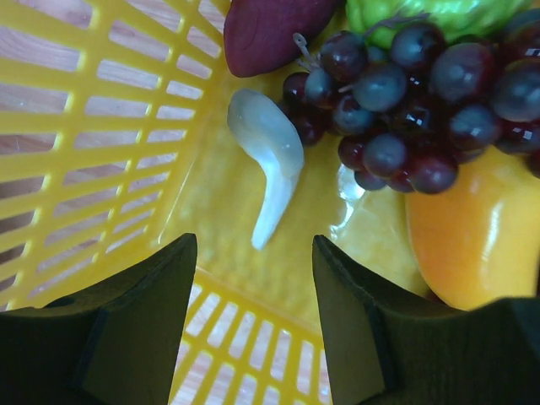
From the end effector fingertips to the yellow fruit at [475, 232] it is 105 millimeters.
